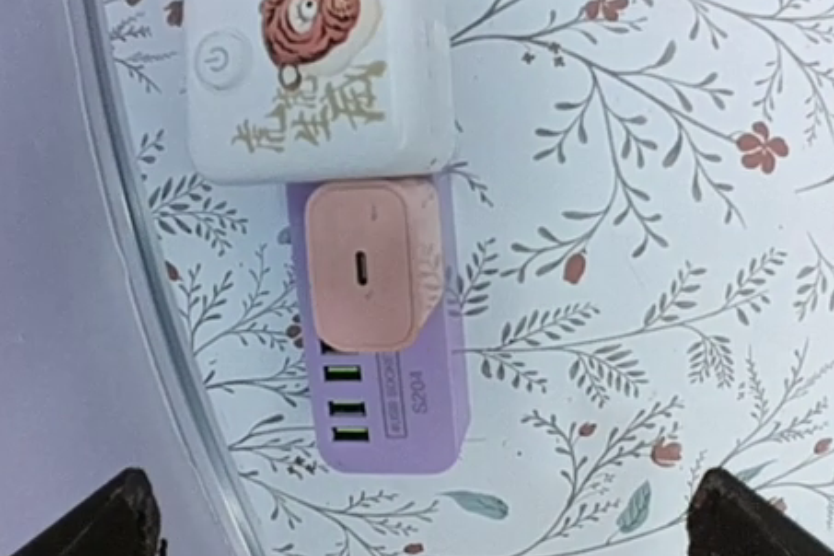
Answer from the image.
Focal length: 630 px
[request] Suppose the image is mirrored top-to-bottom; is the white cube socket then positioned higher in it than the purple power strip? Format: JSON
[reply] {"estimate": "no"}
[request] Compared with the purple power strip, does the white cube socket have more room between it and the photo's top edge? Format: JSON
[reply] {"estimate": "no"}
[request] Suppose the white cube socket were placed in the purple power strip's spot. Would it appear larger in the camera image than it does now? Format: JSON
[reply] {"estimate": "no"}
